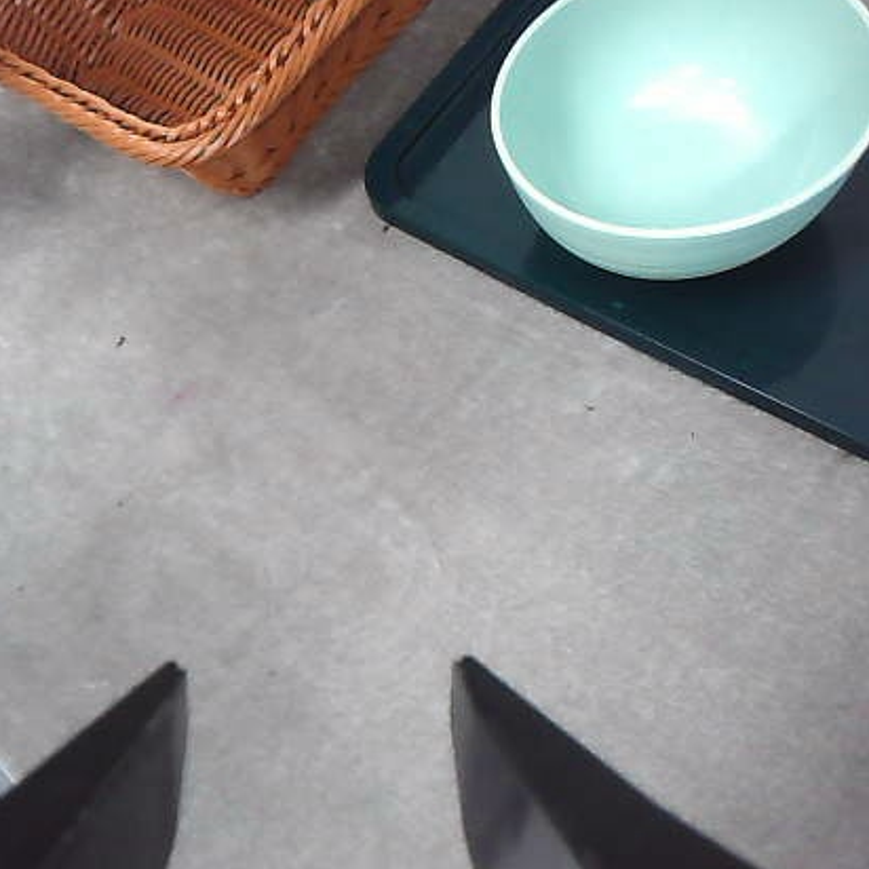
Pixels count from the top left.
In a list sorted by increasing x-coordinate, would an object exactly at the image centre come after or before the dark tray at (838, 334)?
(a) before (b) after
a
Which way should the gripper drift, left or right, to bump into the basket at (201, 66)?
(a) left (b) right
a
